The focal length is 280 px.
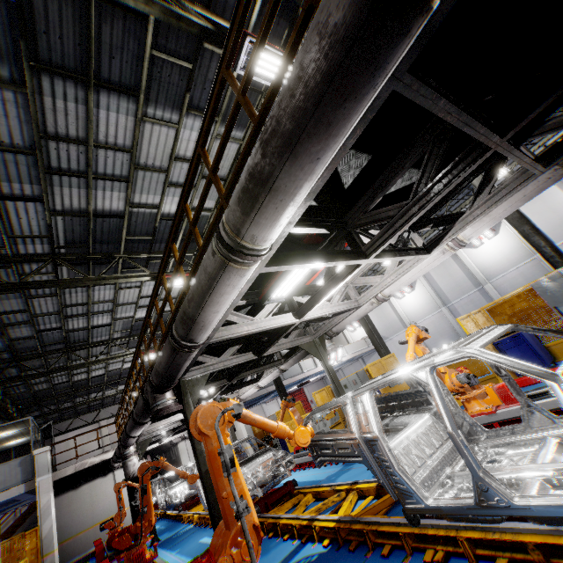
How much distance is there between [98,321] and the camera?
13453mm

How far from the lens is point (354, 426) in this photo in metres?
3.67

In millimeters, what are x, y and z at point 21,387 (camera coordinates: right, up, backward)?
(-14710, -5999, -15930)

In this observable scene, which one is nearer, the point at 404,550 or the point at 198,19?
the point at 404,550

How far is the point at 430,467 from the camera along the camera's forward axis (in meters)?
3.70

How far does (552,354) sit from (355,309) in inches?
256

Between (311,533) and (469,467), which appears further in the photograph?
(311,533)

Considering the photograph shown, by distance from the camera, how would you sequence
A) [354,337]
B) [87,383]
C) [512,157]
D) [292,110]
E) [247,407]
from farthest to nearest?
[354,337]
[247,407]
[87,383]
[512,157]
[292,110]

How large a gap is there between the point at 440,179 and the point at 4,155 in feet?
28.3

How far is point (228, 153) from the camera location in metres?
8.53

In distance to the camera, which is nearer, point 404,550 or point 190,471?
point 404,550

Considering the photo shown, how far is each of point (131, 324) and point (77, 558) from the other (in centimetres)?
1296

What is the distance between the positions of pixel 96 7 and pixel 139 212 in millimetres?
5020

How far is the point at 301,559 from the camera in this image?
439 cm

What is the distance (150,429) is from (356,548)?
28.2 feet

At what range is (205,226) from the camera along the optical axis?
35.7ft

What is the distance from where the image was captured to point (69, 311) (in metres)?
11.9

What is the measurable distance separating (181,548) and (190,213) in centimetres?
938

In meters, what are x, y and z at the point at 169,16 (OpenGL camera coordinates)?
(-1.80, 4.26, -4.52)

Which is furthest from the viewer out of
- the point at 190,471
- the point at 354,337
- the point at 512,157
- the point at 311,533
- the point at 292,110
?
the point at 354,337

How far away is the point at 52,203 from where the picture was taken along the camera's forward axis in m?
7.59

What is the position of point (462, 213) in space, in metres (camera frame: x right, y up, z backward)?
(3.20, 1.21, -4.98)

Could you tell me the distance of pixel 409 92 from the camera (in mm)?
1843
